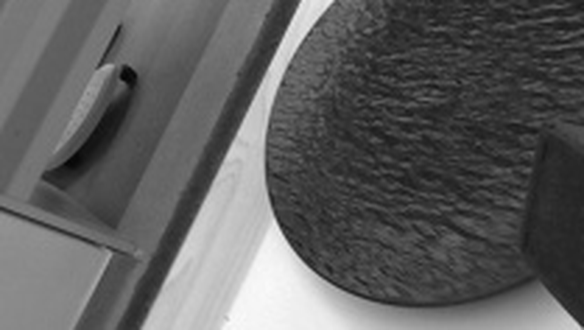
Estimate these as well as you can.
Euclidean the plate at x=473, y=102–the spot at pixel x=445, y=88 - 1.8 centimeters.
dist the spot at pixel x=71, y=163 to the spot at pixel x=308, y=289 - 170.9 centimeters.
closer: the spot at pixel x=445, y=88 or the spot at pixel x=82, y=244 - The spot at pixel x=445, y=88.
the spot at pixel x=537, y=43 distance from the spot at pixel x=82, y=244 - 127.5 centimeters.
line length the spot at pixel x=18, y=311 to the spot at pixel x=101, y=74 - 76.4 centimeters.
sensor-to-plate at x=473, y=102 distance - 31.2 centimeters.
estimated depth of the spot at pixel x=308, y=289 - 34.3 centimeters.
